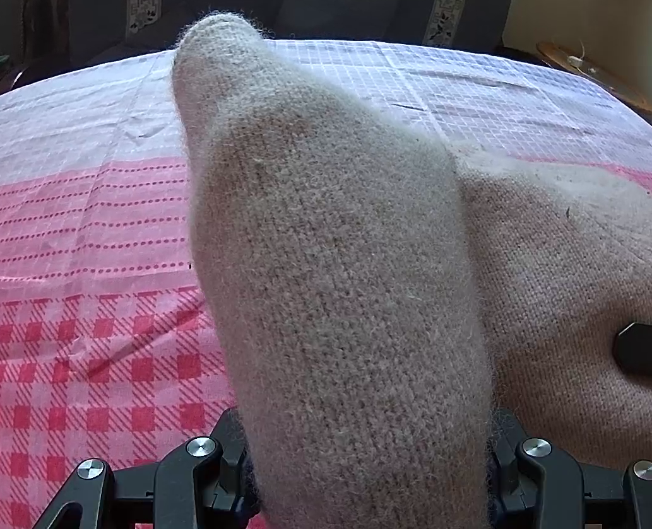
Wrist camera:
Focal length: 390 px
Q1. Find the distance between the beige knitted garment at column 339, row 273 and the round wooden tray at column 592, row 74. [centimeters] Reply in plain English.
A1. The actual distance between the beige knitted garment at column 339, row 273 and the round wooden tray at column 592, row 74 is close to 154.7 cm.

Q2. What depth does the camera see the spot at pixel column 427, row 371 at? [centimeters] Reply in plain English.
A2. The depth of the spot at pixel column 427, row 371 is 7.5 cm.

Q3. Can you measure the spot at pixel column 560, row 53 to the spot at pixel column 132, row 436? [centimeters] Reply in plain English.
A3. The direct distance between the spot at pixel column 560, row 53 and the spot at pixel column 132, row 436 works out to 166.1 cm.

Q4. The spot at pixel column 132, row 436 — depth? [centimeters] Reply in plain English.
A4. The spot at pixel column 132, row 436 appears at a camera distance of 18.3 cm.

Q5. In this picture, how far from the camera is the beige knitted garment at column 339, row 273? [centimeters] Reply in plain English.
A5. The distance from the camera to the beige knitted garment at column 339, row 273 comes out to 8.0 cm.

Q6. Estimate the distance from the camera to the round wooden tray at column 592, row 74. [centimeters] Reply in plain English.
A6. Seen from the camera, the round wooden tray at column 592, row 74 lies at a depth of 105.3 cm.

